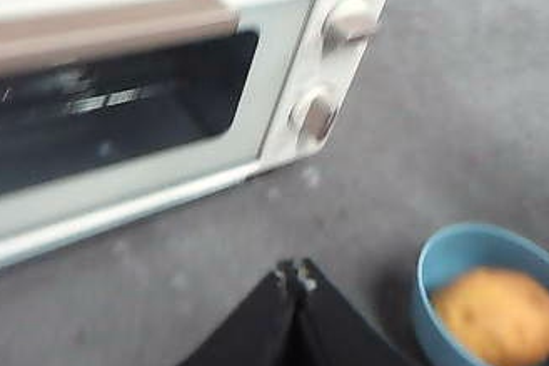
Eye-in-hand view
<question>Tell me the up/down offset of the orange-brown potato near <499, 318> relative to the end effector's line of sight in the wrist image.
[A] 20.3 cm up
[B] 20.3 cm down</question>
<answer>B</answer>
<question>Left/right offset of the blue bowl near <436, 296> with respect to the end effector?
[A] 9.2 cm left
[B] 9.2 cm right</question>
<answer>B</answer>
<question>How far must you still advance to be level with the orange-brown potato near <499, 318>?
[A] 29.7 cm
[B] 43.7 cm</question>
<answer>A</answer>
<question>How far forward is the blue bowl near <436, 296>, measured from the fingertips along where the gripper points?
[A] 32.2 cm
[B] 45.4 cm</question>
<answer>A</answer>
<question>What is the lateral distance, with direction, from the gripper tips to the orange-brown potato near <499, 318>?
[A] 12.6 cm right
[B] 12.6 cm left</question>
<answer>A</answer>
